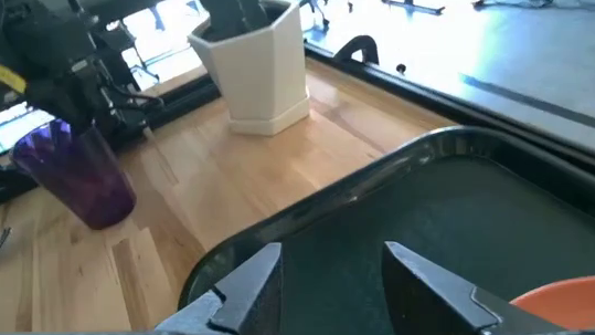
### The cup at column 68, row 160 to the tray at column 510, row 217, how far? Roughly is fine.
It's about 43 cm.

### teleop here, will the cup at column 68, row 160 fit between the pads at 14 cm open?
Yep.

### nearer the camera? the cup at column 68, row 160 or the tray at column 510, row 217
The tray sits closer.

